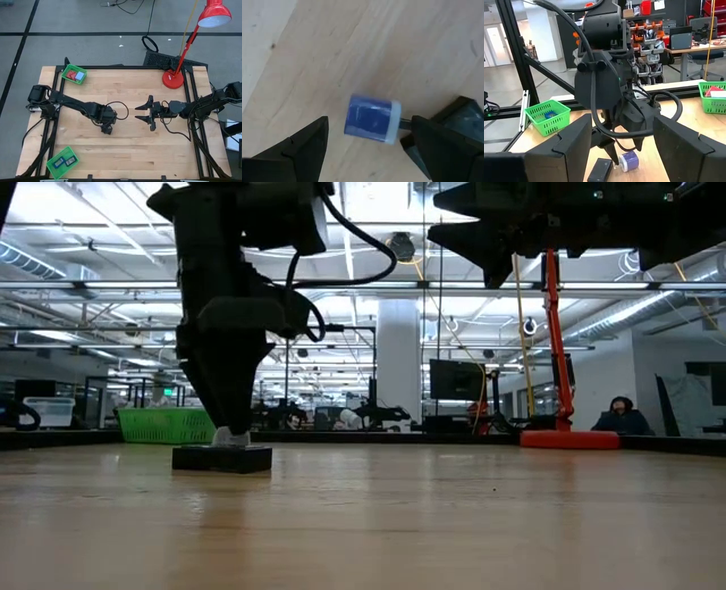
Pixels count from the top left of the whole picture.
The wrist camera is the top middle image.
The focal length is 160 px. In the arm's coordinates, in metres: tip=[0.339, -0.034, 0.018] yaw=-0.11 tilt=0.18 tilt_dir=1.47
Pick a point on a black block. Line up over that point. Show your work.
Black block: at (464, 121)
Spot straight below the gripper: (369, 121)
Error right in the image ≈ 0.070 m
Error up in the image ≈ -0.003 m
Image right, in the arm's axes = (cos(yaw), sin(yaw)) = (cos(-0.11), sin(-0.11)) = (0.994, -0.110)
Image up, in the arm's axes = (-sin(yaw), cos(yaw)) = (0.110, 0.994)
Move = error right × image right + error up × image up = 0.070 × (0.994, -0.110) + (-0.003) × (0.110, 0.994) = (0.069, -0.011) m
Goal = tip + move = (0.339, -0.034) + (0.069, -0.011) = (0.408, -0.045) m
Length of the move = √(0.069² + (-0.011)²) = 0.070 m
Lined up already (within 0.02 m)? 0.070 ≥ 0.02, so no
